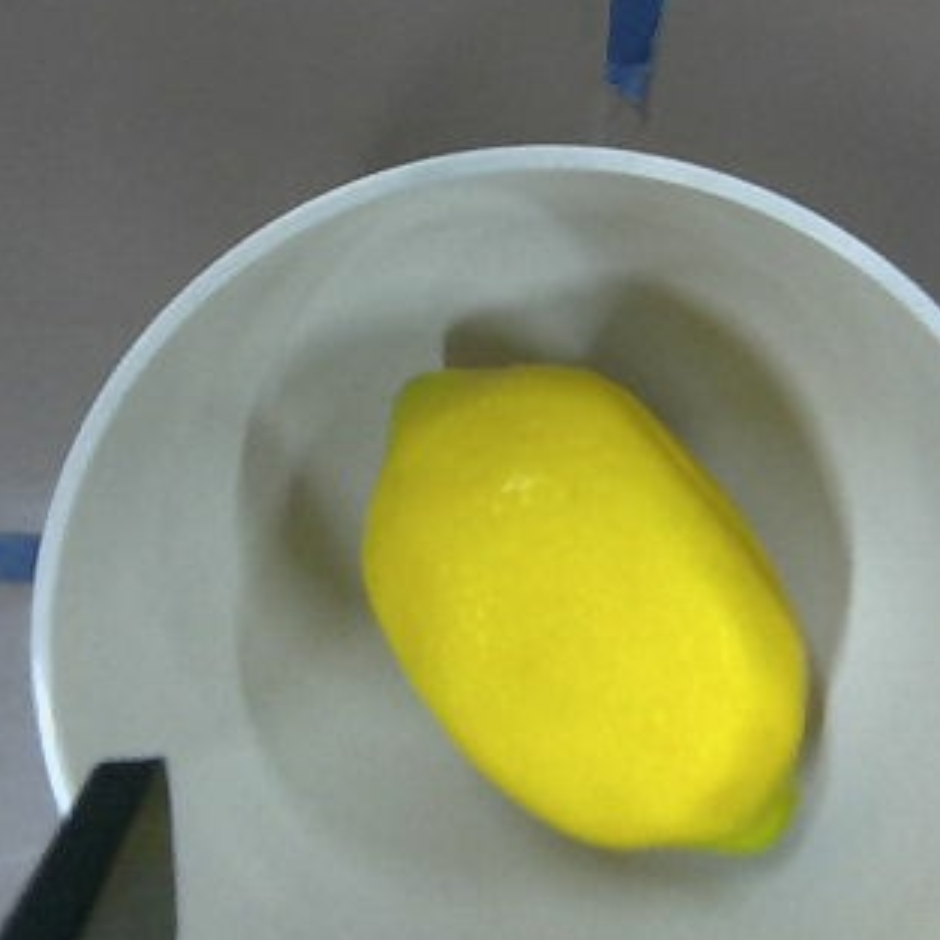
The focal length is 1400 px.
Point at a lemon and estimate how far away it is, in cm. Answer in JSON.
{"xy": [584, 605], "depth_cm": 21.1}
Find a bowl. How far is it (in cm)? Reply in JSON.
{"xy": [554, 175], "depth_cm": 19.4}
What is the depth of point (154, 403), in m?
0.208
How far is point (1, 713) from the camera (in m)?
0.282
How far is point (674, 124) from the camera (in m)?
0.259
